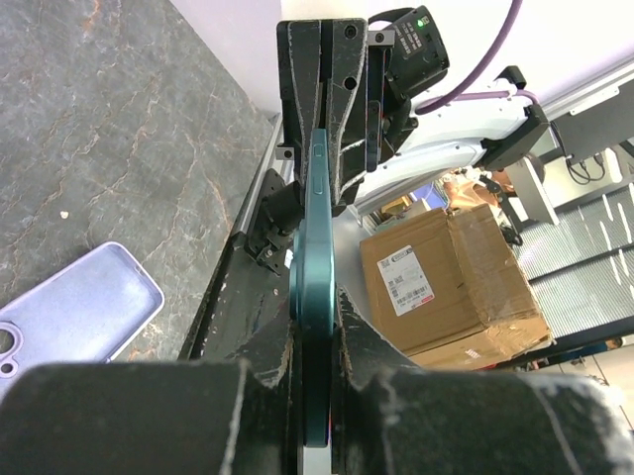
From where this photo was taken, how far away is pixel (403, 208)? 103.3 centimetres
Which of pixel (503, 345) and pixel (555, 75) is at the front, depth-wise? pixel (503, 345)
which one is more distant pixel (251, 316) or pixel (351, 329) pixel (251, 316)
